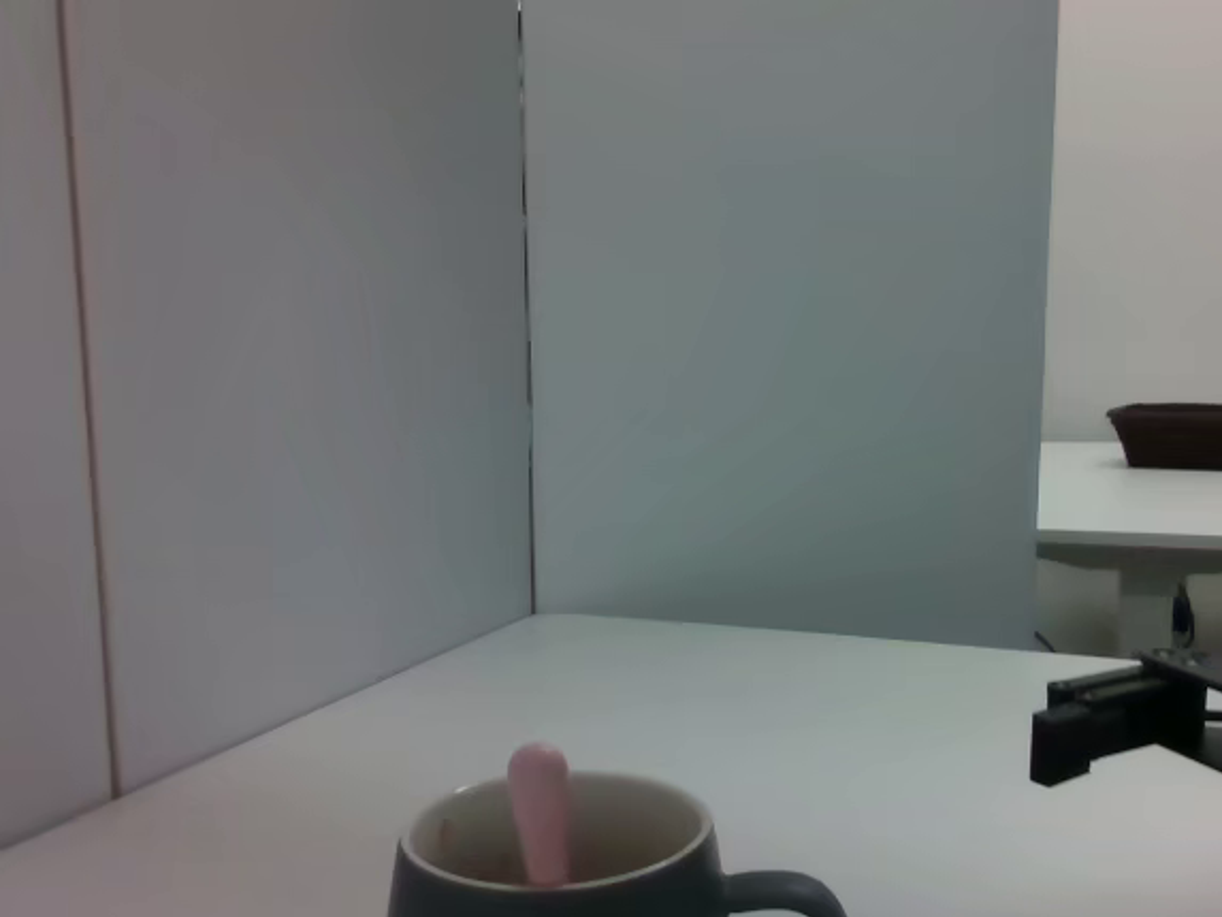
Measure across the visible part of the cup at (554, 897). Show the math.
Real span ~ 10.9 cm
Endpoints: (391, 897), (834, 897)
Span in pixels = 834 - 391 = 443 px
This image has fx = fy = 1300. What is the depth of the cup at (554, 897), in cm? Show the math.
Distance from the camera = focal length * real span / span in pixels = 1300 * 10.9 / 443 = 32.0 cm
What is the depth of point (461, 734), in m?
0.69
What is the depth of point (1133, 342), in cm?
247.5
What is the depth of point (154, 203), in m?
0.60
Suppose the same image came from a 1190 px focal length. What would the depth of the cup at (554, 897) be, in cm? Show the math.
Distance from the camera = focal length * real span / span in pixels = 1190 * 10.9 / 443 = 29.3 cm
